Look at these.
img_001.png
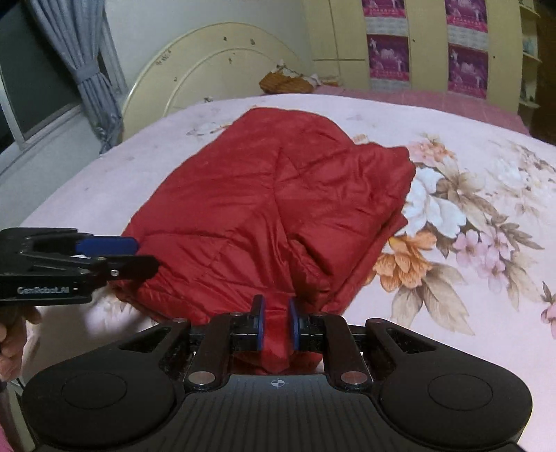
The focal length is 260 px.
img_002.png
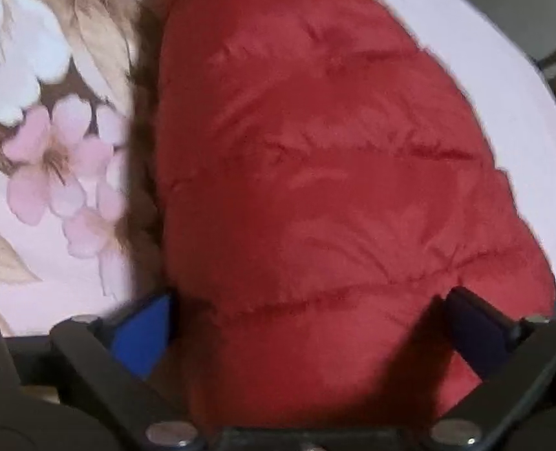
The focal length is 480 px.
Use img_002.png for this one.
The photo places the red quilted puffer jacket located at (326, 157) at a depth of 15 centimeters.
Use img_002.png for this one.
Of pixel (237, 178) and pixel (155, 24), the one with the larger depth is pixel (155, 24).
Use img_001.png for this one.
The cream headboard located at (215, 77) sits 131 centimeters from the camera.
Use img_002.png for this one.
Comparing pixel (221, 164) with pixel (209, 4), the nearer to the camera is pixel (221, 164).
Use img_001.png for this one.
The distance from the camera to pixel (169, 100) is 113 centimeters.
